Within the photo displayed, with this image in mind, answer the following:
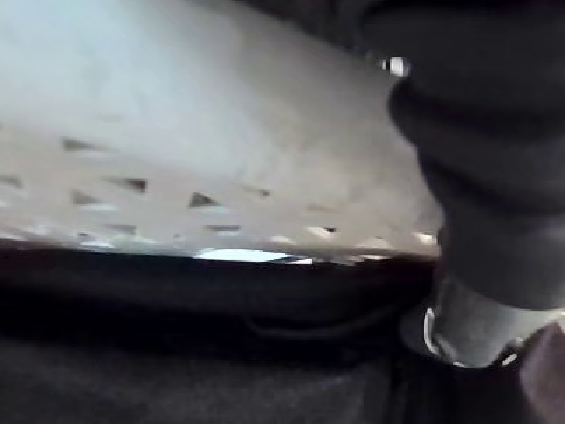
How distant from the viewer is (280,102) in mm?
68

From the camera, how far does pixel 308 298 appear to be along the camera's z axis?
0.126 meters

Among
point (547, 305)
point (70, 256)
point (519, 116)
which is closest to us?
point (519, 116)

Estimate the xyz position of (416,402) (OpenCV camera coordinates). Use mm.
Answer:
(48, 69, 143)

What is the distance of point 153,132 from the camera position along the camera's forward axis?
2.65 inches

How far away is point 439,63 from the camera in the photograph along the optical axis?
5.2 cm

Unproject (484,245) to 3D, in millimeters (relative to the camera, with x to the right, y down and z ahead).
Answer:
(32, 5, 64)

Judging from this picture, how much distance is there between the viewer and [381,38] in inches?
2.28

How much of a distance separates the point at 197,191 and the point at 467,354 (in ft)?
0.256

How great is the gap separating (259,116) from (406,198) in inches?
1.29

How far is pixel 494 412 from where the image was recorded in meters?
0.126

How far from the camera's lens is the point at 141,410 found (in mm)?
139

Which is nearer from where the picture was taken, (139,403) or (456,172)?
(456,172)

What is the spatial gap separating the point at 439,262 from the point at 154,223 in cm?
6.4

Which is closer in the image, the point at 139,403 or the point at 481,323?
the point at 481,323

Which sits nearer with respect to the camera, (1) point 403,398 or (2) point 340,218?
(2) point 340,218

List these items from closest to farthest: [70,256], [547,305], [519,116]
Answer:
[519,116] < [547,305] < [70,256]

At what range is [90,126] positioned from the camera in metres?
0.066

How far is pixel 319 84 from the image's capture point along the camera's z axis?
0.221 feet

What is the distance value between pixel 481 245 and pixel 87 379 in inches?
5.27

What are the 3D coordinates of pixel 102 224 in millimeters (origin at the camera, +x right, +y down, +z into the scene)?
(-42, 3, 105)

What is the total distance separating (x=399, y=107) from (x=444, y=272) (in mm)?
39

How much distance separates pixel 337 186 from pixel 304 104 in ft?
0.056
